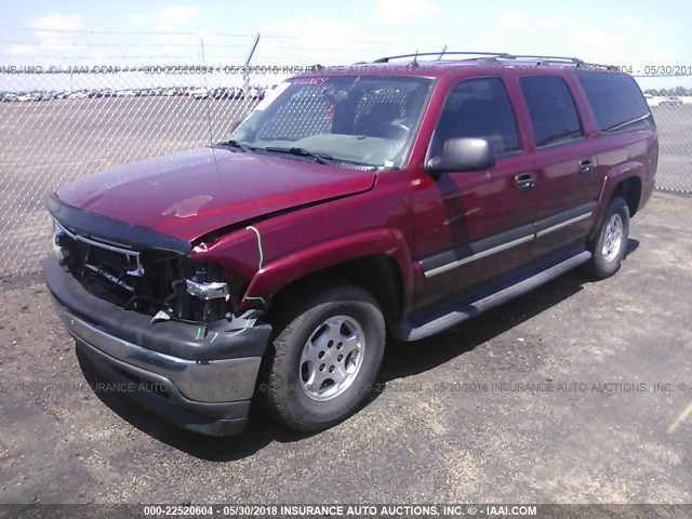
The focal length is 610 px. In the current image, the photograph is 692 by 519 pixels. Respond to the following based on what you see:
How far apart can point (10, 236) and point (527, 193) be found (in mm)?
5610

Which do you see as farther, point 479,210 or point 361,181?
point 479,210

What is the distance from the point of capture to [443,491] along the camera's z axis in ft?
9.59

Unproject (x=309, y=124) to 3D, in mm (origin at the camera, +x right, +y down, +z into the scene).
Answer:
(-247, -916, 4168)

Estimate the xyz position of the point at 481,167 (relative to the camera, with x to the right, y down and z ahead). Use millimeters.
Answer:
(780, -531, 3518)

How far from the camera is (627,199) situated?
6.18m

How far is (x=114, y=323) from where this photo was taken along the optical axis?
2947 mm

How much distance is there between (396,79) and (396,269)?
1342mm

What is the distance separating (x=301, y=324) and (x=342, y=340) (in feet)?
1.36

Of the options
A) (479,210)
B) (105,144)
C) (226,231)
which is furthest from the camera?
(105,144)

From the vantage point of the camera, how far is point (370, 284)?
11.6 feet

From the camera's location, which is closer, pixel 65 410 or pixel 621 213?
pixel 65 410

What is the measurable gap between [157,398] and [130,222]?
87cm

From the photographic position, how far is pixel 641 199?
6.16 metres

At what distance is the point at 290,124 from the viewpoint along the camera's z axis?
4.26 metres

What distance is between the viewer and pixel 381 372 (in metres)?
4.09

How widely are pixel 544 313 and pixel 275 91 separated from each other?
285cm

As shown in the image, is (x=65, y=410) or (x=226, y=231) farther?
(x=65, y=410)

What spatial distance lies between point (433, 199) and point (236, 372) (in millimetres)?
1558

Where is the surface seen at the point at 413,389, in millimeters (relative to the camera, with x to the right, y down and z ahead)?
(426, 821, 3857)

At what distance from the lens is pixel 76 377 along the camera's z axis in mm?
3922

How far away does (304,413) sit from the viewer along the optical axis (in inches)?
127

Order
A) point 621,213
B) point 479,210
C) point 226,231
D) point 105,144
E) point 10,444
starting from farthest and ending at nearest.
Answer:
point 105,144
point 621,213
point 479,210
point 10,444
point 226,231
